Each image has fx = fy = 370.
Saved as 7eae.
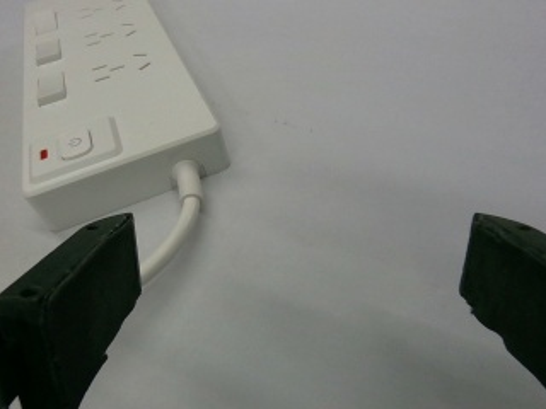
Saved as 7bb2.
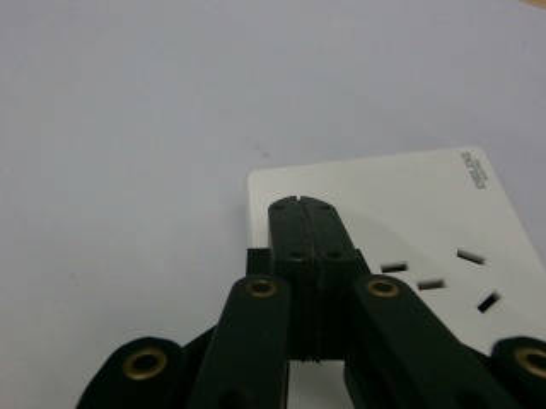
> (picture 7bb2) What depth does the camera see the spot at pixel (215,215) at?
15.1 cm
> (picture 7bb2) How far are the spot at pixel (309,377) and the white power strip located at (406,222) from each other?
5.5 cm
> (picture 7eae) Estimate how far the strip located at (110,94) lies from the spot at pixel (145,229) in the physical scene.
7.5 cm
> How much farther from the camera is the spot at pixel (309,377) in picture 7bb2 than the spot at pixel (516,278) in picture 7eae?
2.1 cm
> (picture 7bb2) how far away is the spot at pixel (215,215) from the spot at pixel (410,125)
9.7 cm
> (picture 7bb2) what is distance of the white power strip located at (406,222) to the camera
11.7 cm
